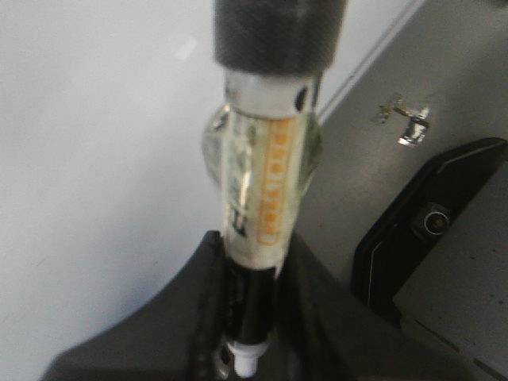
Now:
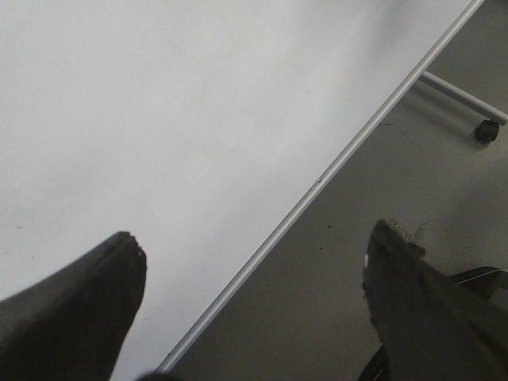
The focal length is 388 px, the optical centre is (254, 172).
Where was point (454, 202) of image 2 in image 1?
[462, 69]
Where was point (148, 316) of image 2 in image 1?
[161, 259]
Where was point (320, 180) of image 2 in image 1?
[349, 76]
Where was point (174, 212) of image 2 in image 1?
[177, 144]
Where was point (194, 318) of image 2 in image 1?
hidden
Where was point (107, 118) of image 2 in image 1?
[63, 26]
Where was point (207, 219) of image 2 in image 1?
hidden
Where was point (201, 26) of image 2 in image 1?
out of view
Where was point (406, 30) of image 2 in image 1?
out of view
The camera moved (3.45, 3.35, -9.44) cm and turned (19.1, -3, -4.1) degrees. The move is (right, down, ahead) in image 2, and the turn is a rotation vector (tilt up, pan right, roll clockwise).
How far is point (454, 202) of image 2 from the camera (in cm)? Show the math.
Same point in image 1: (462, 69)
Lens distortion: small
Corrected for the turn = (462, 69) rotated by (-19.1, 3, 4.1) degrees = (486, 215)
Shift in x = 486 - 454 = 32 px
Pixels from centre = 486 - 254 = 232 px
Depth = (focal length * move right - pixels from centre * move ahead) / shift = (388 * 3.45 - 232 * (-9.44)) / 32 = (1338.6 - (-2190.08)) / 32 = 3528.68 / 32 = 110.3 cm
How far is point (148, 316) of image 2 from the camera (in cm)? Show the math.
Same point in image 1: (161, 259)
Lens distortion: small
Corrected for the turn = (161, 259) rotated by (-19.1, 3, 4.1) degrees = (159, 402)
Shift in y = 402 - 316 = 86 px
Pixels from centre = 402 - 172 = 230 px
Depth = (focal length * move down - pixels from centre * move ahead) / shift = (388 * 3.35 - 230 * (-9.44)) / 86 = (1299.8 - (-2171.2)) / 86 = 3471 / 86 = 40.4 cm
